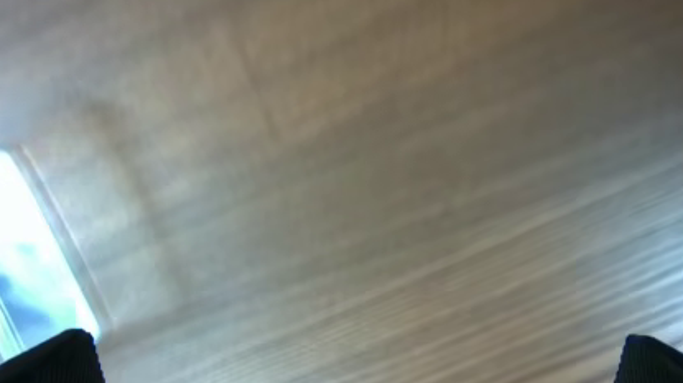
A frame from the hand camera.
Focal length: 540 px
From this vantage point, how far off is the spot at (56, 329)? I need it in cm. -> 41.5
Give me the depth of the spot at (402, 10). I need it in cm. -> 35.3
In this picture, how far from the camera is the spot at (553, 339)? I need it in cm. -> 37.4
